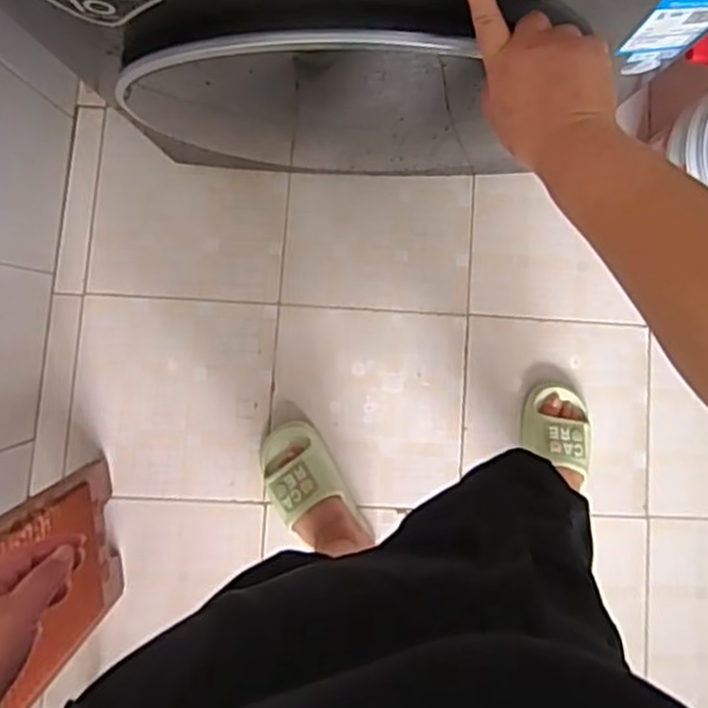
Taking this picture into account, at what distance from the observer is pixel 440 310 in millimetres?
1222

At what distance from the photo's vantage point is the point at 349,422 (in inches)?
49.02

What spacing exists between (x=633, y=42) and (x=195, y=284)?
813 mm

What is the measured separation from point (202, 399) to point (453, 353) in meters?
0.406

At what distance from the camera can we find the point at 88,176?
3.976 ft

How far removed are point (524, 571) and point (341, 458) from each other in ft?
2.636

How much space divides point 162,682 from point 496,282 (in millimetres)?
916

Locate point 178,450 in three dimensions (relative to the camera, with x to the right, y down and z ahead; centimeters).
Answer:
(-27.0, 13.5, 124.6)

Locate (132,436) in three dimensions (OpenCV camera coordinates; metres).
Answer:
(-0.340, 0.112, 1.237)

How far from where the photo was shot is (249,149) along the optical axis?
1.146m

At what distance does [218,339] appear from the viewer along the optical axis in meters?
1.233

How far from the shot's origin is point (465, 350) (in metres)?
1.232

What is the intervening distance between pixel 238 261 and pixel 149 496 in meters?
0.383

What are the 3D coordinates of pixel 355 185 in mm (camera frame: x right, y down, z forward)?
(3, -283, 1206)

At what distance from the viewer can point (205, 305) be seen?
1229mm

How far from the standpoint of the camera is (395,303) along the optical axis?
122.7 centimetres

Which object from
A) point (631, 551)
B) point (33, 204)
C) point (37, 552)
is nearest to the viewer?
point (37, 552)

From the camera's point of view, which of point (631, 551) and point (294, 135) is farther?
point (631, 551)

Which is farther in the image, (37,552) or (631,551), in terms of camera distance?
(631,551)

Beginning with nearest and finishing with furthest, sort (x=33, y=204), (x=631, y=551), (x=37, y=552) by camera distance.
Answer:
(x=37, y=552)
(x=33, y=204)
(x=631, y=551)

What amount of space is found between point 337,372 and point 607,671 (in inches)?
37.65

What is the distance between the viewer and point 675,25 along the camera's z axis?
549 mm
